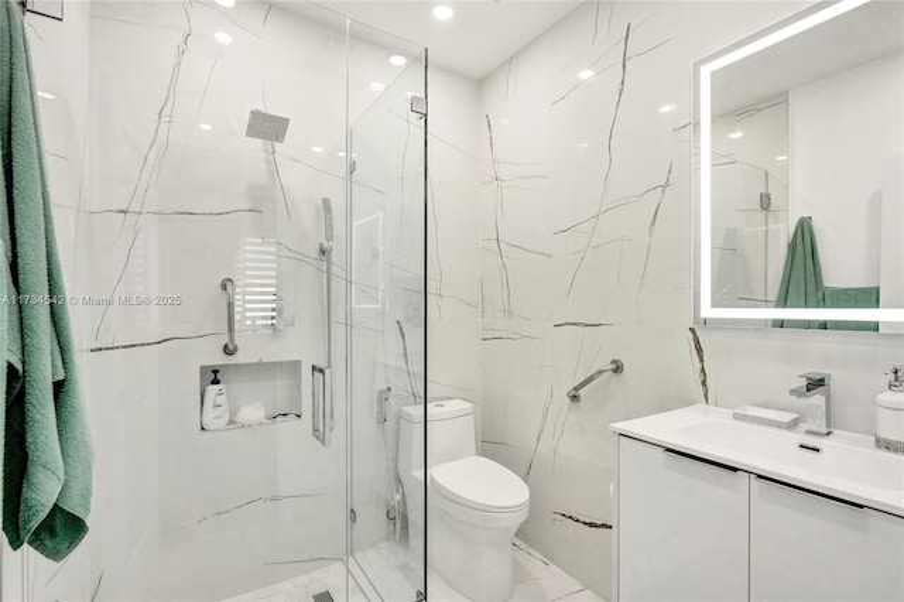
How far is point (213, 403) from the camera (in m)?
1.813
